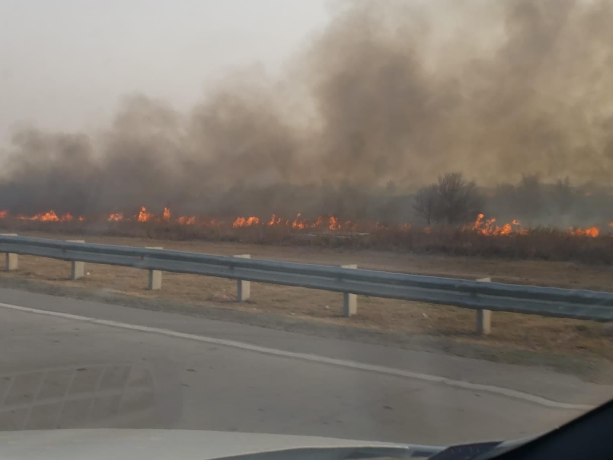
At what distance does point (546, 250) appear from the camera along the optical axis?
17.6 m

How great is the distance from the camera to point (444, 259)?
1754cm

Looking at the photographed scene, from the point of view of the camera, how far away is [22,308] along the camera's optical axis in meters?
8.63

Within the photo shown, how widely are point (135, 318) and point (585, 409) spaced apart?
5161 millimetres

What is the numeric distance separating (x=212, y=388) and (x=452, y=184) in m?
24.6

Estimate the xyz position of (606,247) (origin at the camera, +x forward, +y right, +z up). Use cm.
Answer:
(1650, 722, -41)

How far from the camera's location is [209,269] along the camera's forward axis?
9737mm

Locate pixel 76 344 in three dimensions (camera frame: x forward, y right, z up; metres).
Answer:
(6.59, -2.21, -1.09)

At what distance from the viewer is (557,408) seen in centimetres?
484

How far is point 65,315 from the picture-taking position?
8.15 metres

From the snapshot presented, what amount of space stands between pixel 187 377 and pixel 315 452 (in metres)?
3.13

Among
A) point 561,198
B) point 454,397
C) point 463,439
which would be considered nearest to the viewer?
point 463,439

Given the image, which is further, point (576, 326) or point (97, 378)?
point (576, 326)

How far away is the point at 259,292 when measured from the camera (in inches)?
431

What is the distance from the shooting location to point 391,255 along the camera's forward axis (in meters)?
18.9

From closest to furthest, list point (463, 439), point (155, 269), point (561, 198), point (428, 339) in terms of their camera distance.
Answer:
1. point (463, 439)
2. point (428, 339)
3. point (155, 269)
4. point (561, 198)

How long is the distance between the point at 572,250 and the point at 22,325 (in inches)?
537

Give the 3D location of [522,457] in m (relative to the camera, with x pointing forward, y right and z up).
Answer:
(1.84, 0.58, -0.61)

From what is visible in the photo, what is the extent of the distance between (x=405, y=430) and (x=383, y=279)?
376 centimetres

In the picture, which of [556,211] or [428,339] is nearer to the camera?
[428,339]

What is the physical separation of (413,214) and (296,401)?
84.5ft

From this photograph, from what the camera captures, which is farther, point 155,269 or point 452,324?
point 155,269

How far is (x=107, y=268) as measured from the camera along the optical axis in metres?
14.2
